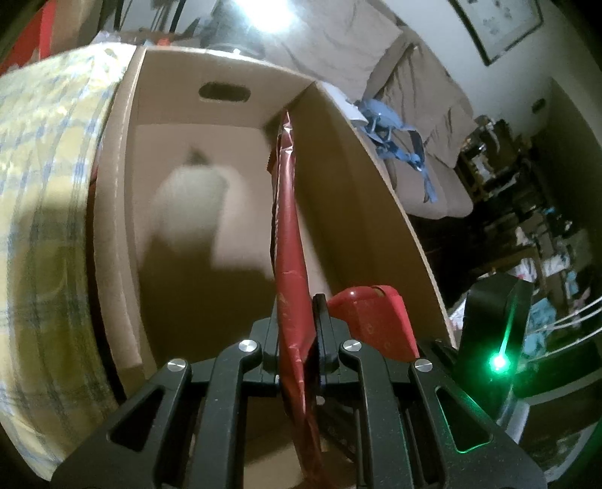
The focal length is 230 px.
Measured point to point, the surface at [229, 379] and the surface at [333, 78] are 90.0 cm apart.
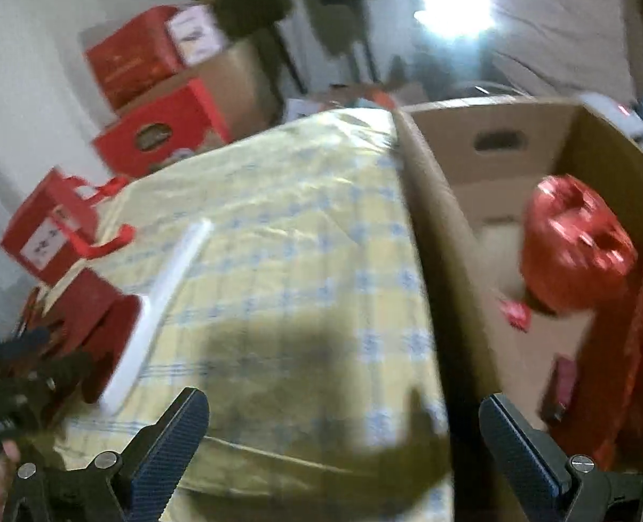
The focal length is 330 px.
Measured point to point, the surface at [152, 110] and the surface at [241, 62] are 24.5 cm apart.
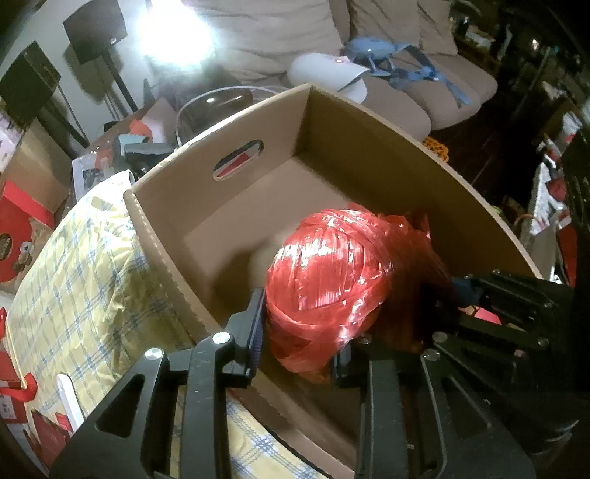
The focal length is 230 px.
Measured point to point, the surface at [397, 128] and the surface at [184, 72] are 39.9 cm apart.
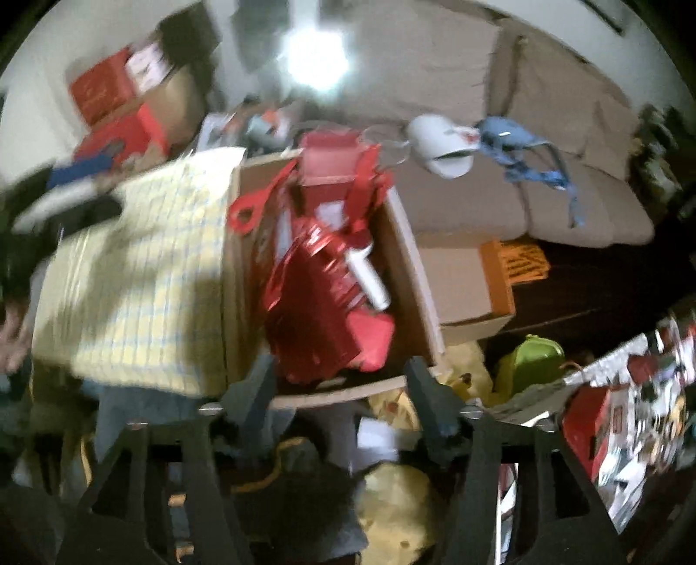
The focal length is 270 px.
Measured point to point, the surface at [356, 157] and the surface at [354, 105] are 56.9 cm apart.
